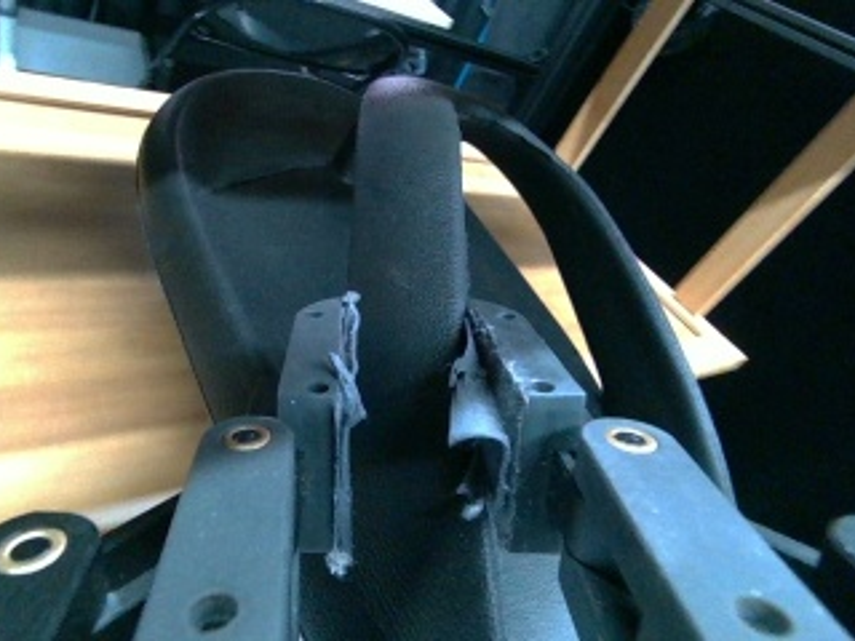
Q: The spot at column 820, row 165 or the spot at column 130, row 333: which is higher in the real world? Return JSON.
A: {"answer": "spot at column 820, row 165"}
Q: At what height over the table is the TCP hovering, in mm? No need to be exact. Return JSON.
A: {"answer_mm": 74}
